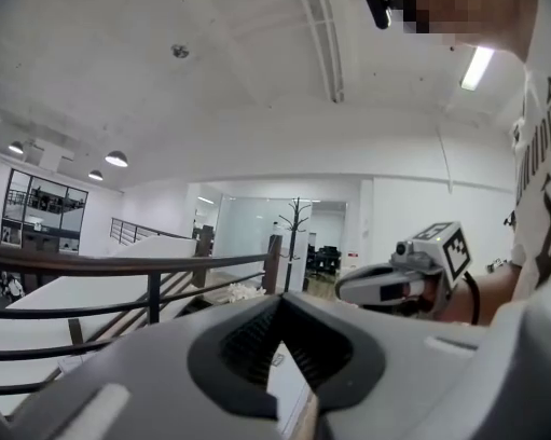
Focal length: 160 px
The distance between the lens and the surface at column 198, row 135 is 10.1 feet.
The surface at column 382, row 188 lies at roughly 5.8 feet from the camera.
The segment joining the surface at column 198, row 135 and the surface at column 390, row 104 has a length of 11.9 feet.
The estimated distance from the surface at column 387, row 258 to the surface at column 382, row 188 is 2.8 feet.
